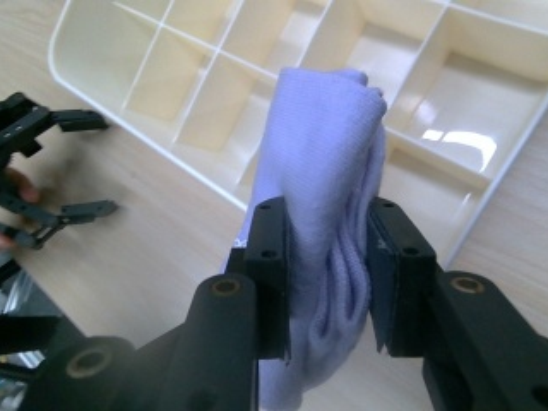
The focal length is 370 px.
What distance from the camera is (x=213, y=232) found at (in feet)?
0.928

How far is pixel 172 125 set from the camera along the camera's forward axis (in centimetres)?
29.0

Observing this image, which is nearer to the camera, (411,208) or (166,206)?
(411,208)

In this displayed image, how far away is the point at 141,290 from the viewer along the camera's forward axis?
1.025 feet

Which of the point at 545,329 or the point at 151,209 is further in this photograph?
the point at 151,209

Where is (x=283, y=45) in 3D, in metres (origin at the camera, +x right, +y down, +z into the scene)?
(0.007, -0.113, 0.262)

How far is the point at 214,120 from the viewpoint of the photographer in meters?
0.258

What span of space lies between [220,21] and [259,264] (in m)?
0.267

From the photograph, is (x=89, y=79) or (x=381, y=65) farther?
(x=89, y=79)

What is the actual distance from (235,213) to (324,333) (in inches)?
7.35

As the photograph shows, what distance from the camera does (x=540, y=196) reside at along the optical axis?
0.187 m

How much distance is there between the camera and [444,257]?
20.4 centimetres

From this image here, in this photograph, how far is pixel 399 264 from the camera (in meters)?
0.072

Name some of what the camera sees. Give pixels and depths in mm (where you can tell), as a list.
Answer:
- tray (528, 110)
- cloth (326, 180): 90 mm

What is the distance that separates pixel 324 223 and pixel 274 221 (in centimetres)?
1.3

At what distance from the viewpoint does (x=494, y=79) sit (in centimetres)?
19.8

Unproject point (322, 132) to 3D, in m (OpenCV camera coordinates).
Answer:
(0.012, -0.018, 0.089)

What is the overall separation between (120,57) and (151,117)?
5.7 cm
